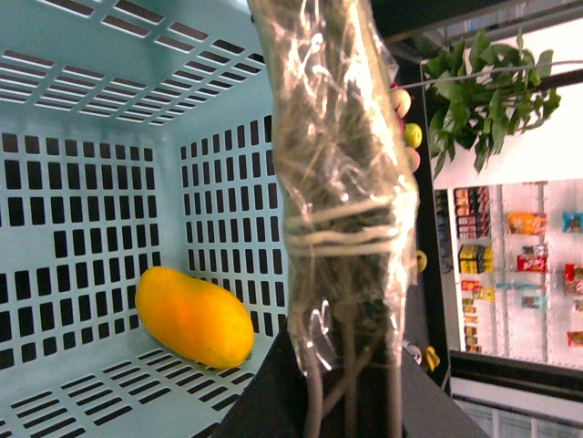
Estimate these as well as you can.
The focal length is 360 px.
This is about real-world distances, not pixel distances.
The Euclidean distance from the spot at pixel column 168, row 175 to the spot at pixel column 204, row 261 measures 9.5 cm.
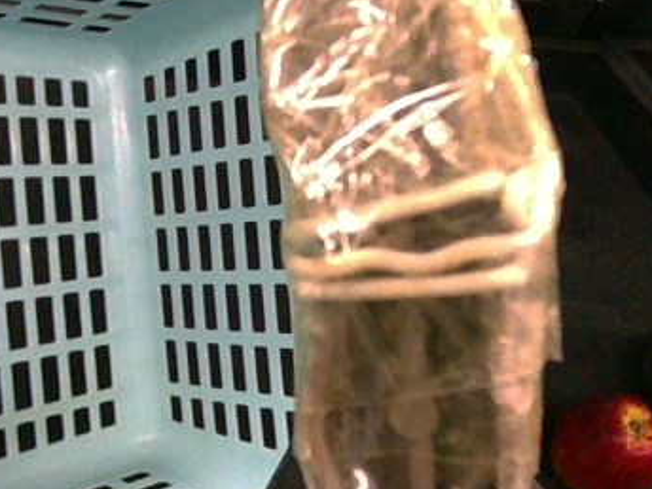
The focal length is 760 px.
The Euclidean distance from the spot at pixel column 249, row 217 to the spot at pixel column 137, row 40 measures 10.0 cm.
